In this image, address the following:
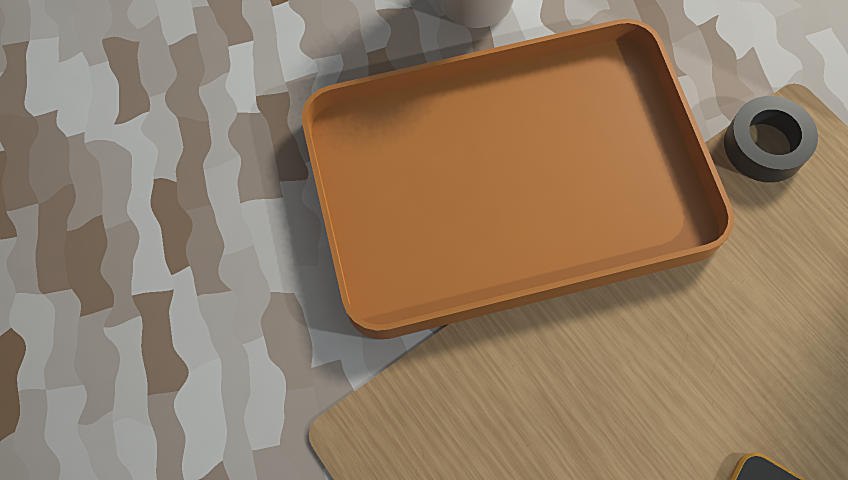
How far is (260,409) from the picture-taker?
1.582 feet

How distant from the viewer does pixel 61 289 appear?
1.677 ft

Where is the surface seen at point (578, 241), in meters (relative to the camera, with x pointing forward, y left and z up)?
(0.510, -0.094, -0.001)

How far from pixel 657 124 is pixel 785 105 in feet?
0.26

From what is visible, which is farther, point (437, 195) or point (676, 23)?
point (676, 23)

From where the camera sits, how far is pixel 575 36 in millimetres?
545

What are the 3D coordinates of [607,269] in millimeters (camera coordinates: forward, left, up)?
(484, -106, -17)

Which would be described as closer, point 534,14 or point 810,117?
point 810,117

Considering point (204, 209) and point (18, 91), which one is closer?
point (204, 209)

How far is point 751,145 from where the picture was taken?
513mm

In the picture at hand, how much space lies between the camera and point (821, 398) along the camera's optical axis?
1.560 ft

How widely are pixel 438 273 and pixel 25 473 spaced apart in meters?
0.26

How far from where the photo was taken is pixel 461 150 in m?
0.53

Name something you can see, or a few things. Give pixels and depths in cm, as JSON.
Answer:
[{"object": "tray", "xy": [511, 177], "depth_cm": 52.6}]

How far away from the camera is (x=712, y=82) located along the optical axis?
1.815 ft

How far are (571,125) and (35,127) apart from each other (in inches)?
13.89

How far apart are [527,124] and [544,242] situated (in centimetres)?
8.2

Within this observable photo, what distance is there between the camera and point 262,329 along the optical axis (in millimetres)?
499
